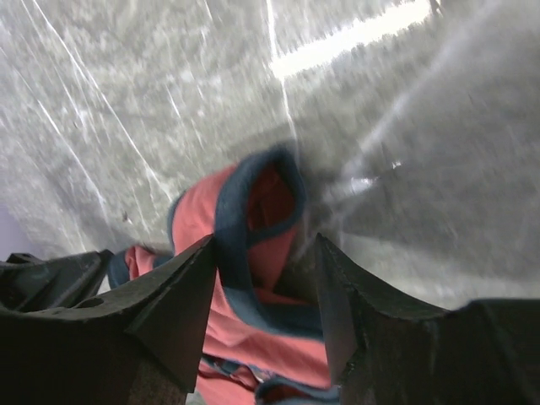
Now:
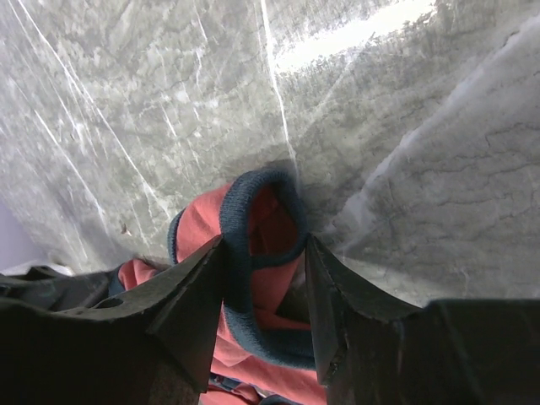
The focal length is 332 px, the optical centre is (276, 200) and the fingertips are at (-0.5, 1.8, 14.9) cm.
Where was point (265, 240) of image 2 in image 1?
[265, 211]
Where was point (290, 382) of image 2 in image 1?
[289, 361]
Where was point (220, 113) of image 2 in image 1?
[223, 90]
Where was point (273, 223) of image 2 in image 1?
[274, 193]
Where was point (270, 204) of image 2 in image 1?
[271, 178]
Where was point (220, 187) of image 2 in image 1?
[221, 168]
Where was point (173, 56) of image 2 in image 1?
[178, 36]
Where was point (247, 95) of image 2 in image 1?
[249, 70]
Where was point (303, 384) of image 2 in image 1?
[301, 362]
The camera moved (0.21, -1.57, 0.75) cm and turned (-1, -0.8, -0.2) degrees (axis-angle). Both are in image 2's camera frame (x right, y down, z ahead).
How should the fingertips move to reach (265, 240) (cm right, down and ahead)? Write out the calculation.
In image 1: (265, 211)
Lens distortion: small
Corrected for the turn = (265, 211) rotated by (1, 0.8, 0.2) degrees = (270, 205)
Disparity in y = 205 - 240 = -35 px
Pixels from centre = 205 - 200 = 5 px
Depth = (focal length · move down - pixels from centre · move ahead) / disparity = (332 · (-1.57) - 5 · 0.75) / (-35) = (-521.24 - 3.75) / (-35) = -524.99 / (-35) = 15.0 cm
Right of the camera = (x - centre x) · depth / focal length = (265 - 276) · 15.0 / 332 = -0.5 cm
Down from the camera = (y - centre y) · depth / focal length = (240 - 200) · 15.0 / 332 = 1.8 cm
From the fingertips = (right, down, depth) - fingertips = (-0.5, 1.8, 15.0) - (-0.5, 1.8, 14.9) = (0.0, 0.0, 0.1) cm
If I closed now, would that point be between the fingertips? yes
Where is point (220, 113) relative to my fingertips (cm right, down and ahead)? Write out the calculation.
In image 1: (223, 90)
Lens distortion: small
Corrected for the turn = (223, 90) rotated by (1, 0.8, 0.2) degrees = (228, 84)
Disparity in y = 84 - 113 = -29 px
Pixels from centre = 84 - 200 = -116 px
Depth = (focal length · move down - pixels from centre · move ahead) / disparity = (332 · (-1.57) - (-116) · 0.75) / (-29) = (-521.24 - (-87)) / (-29) = -434.24 / (-29) = 15.0 cm
Right of the camera = (x - centre x) · depth / focal length = (220 - 276) · 15.0 / 332 = -2.5 cm
Down from the camera = (y - centre y) · depth / focal length = (113 - 200) · 15.0 / 332 = -3.9 cm
From the fingertips = (right, down, depth) - fingertips = (-2.5, -3.9, 15.0) - (-0.5, 1.8, 14.9) = (-2.0, -5.7, 0.1) cm
If I closed now, would that point be between the fingertips? no
